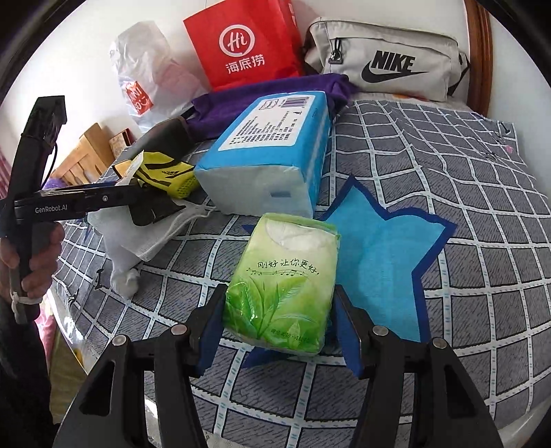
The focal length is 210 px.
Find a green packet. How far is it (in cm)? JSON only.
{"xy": [280, 289], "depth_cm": 10.1}
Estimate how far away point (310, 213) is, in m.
0.160
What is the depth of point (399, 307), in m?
0.105
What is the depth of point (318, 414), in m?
0.082
